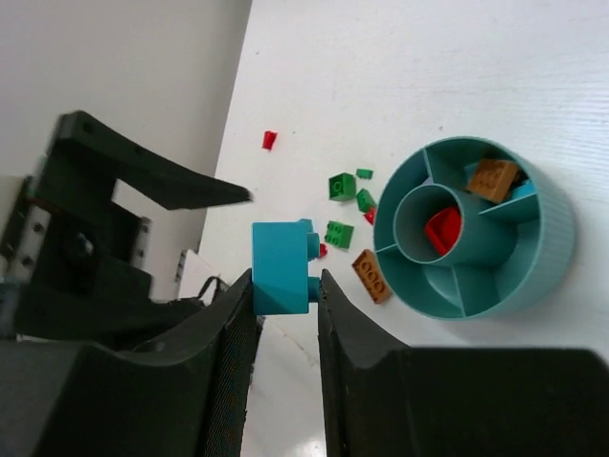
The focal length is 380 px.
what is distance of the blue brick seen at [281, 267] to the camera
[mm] Looks like 134 millimeters.
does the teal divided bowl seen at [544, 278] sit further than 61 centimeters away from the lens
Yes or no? no
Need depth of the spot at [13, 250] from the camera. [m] 0.200 meters, roughly.
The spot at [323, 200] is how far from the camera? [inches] That's 22.5 inches.
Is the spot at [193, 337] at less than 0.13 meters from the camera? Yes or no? yes
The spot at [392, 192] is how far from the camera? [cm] Estimated at 36.1 centimeters.
